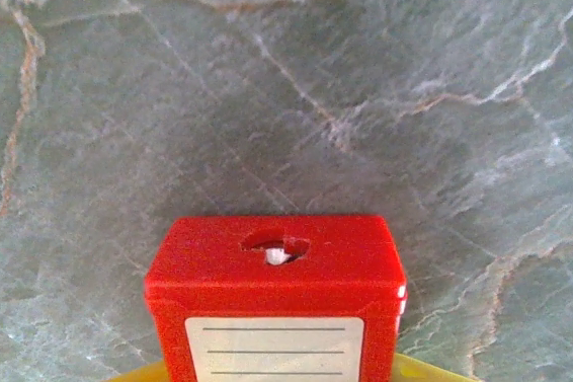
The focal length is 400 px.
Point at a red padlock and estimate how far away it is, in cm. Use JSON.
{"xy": [276, 310], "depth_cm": 6.0}
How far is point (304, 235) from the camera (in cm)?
6.8
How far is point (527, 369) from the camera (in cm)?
8.8
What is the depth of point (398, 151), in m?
0.066
